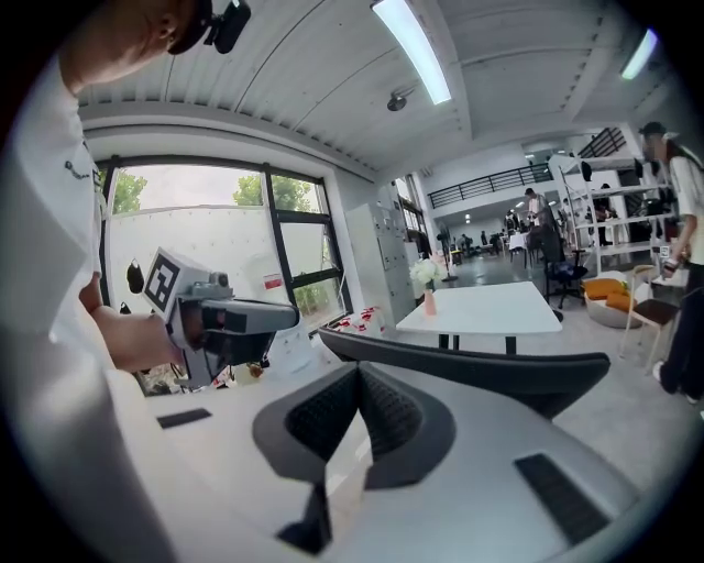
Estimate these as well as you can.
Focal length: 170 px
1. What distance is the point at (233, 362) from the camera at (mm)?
179 mm
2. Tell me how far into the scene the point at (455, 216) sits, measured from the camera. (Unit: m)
4.314 m
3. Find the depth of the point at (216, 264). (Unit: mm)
1279 mm
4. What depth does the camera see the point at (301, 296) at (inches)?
82.5 in
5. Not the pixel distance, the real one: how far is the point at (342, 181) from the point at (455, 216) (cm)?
369.5 cm
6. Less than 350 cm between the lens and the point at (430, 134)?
Yep
